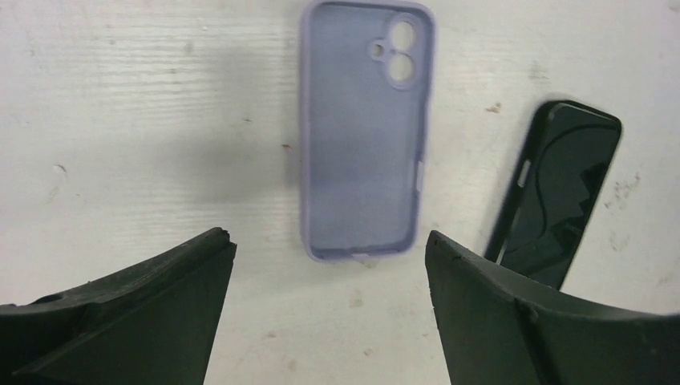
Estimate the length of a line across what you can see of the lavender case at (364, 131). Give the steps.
Real size ≈ 7.9 cm
Opposite edges: (301, 130), (425, 132)
Apparent size = √((425 − 301)² + (132 − 130)²) = 124 px
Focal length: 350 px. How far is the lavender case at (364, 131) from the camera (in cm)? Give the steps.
Depth = focal length × real size ÷ apparent size = 350 × 7.9 ÷ 124 = 22.3 cm
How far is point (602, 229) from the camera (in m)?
0.29
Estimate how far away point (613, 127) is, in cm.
24.7
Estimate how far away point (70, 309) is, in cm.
6.3
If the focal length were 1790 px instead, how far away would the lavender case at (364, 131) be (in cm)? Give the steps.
Depth = focal length × real size ÷ apparent size = 1790 × 7.9 ÷ 124 = 114.0 cm
